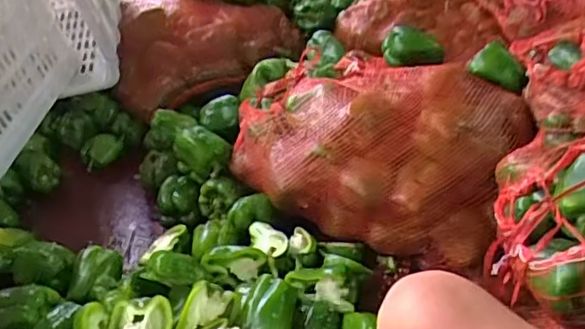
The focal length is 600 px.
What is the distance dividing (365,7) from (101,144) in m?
0.813

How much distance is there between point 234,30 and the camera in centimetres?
137.3

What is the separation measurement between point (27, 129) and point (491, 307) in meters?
0.896

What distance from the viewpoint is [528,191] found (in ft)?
2.327

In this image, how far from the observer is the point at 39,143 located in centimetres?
111.7

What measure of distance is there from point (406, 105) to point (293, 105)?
17.3 cm

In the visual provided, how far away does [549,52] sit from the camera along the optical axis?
94.8 cm

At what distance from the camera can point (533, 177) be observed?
71.0 cm

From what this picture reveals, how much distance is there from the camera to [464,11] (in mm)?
1488

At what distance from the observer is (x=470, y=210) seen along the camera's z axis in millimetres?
818

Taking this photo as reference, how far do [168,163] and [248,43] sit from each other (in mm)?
476

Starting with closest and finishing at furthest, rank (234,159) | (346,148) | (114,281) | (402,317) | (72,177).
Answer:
1. (402,317)
2. (114,281)
3. (346,148)
4. (234,159)
5. (72,177)

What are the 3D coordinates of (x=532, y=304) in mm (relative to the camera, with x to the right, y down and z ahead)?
(341, 198, 849)

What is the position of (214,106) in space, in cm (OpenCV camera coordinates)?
(-14.0, -10.4, 107.6)

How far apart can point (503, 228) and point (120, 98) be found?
2.734 ft

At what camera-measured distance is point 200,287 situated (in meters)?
0.697

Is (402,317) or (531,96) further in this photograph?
(531,96)

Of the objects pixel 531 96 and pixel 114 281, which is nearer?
pixel 114 281

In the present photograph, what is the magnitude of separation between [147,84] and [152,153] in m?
0.185

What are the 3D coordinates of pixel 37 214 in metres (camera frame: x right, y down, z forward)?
(-0.447, 0.087, 1.047)

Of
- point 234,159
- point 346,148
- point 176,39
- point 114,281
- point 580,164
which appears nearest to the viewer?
point 580,164

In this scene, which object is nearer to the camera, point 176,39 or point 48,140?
point 48,140

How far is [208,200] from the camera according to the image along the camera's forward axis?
95.2cm
